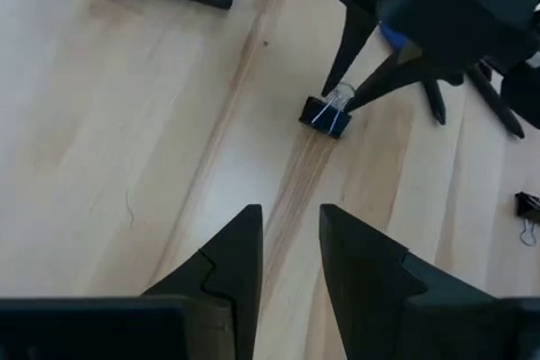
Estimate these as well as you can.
Query: How far does the TCP still need to travel forward to reach the level of the black binder clip at pixel [535, 210]? [cm] Answer in JSON.
Result: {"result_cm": 17.9}
Query: What's the sideways correction so the jaws line up with the black binder clip at pixel [535, 210]? [cm] Answer in JSON. Count right as positive.
Result: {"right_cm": 22.1}
